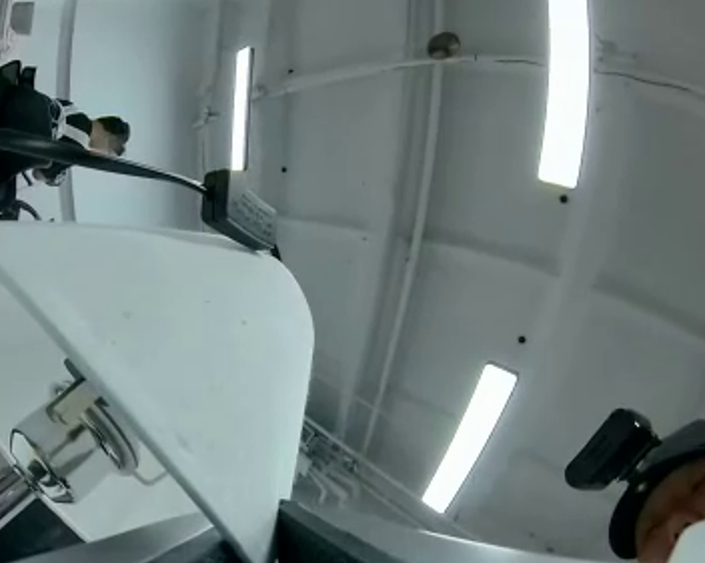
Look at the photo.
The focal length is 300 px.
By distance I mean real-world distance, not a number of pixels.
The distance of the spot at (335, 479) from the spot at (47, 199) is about 14.6 ft.
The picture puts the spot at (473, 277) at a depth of 8.2 ft.
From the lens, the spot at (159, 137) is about 10.6 ft away.
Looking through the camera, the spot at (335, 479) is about 8.9 ft away.
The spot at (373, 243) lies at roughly 9.0 ft from the camera.
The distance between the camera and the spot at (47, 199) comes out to 7.7 ft.
